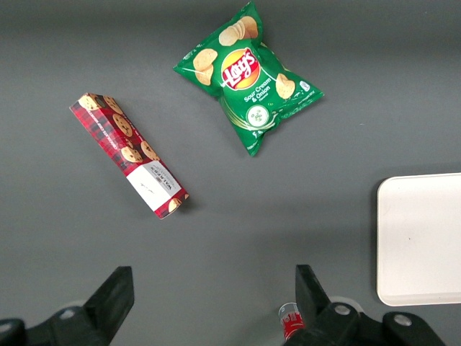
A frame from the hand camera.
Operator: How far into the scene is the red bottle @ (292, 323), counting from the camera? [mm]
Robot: Approximately 520 mm.
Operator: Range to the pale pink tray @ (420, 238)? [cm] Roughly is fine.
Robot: Maybe 56 cm.
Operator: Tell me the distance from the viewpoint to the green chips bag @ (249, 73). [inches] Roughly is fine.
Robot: Estimated at 17 in.
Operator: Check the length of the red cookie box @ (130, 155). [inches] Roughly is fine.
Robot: It comes to about 9 in.
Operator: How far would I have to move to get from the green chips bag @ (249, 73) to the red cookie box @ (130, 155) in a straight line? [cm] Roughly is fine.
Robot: 24 cm
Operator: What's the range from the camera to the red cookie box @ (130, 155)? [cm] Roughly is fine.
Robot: Somewhere near 46 cm.
